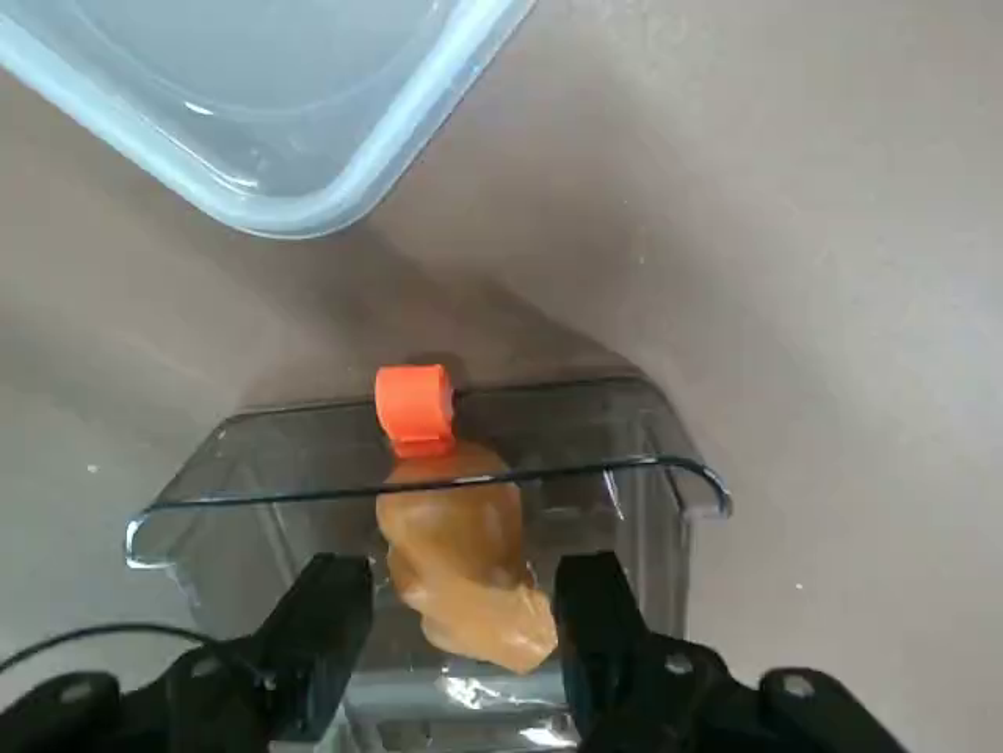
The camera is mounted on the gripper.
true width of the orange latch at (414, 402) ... 1.7 centimeters.
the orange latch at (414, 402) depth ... 13.5 centimeters.
